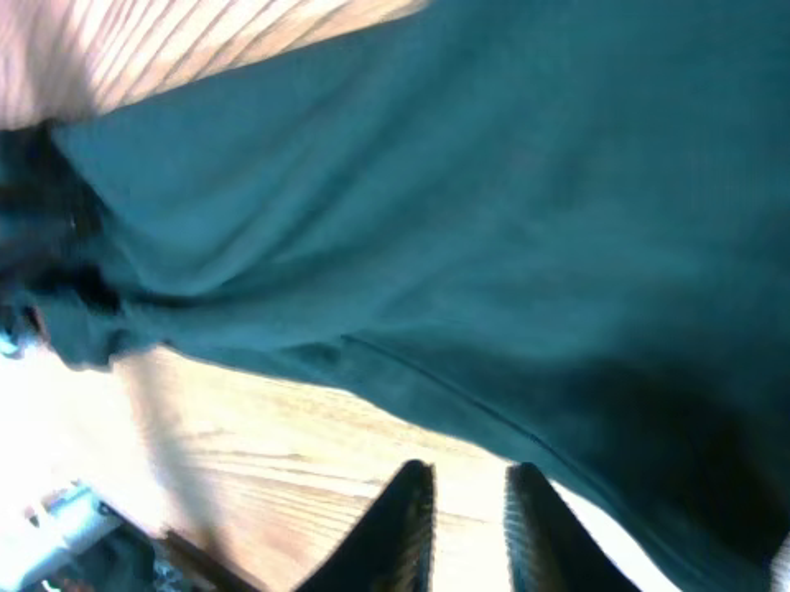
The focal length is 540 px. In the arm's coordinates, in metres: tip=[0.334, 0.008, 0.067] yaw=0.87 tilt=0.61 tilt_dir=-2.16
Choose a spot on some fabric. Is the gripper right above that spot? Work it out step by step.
Fabric: at (598, 224)
Where the gripper would land: (625, 313)
Gap right in the image ≈ -0.011 m
Gap up in the image ≈ 0.025 m
Image right, in the arm's axes = (cos(yaw), sin(yaw)) = (cos(0.87), sin(0.87)) = (0.645, 0.764)
Image up, in the arm's axes = (-sin(yaw), cos(yaw)) = (-0.764, 0.645)
Move = gap right · image right + gap up · image up = -0.011 · (0.645, 0.764) + 0.025 · (-0.764, 0.645) = (-0.026, 0.008) m
New position = tip + move = (0.334, 0.008) + (-0.026, 0.008) = (0.308, 0.016) m
Length of the move = √((-0.026)² + 0.008²) = 0.027 m
Lined up (within 0.02 m)? 0.027 ≥ 0.02, so no
